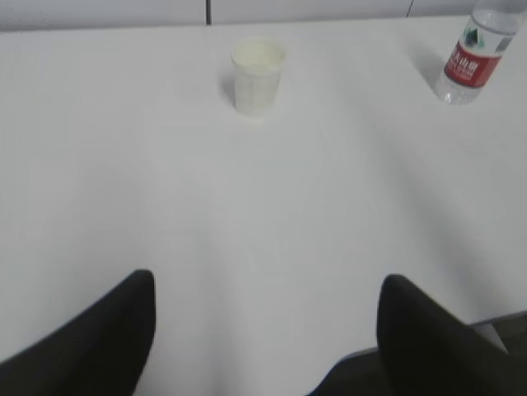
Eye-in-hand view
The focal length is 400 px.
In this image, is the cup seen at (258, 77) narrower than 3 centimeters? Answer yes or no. No.
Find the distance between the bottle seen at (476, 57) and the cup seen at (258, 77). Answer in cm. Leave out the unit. 28.5
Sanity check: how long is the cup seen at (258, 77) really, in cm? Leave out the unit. 9.9
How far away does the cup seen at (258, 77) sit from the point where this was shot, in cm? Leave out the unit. 47.5
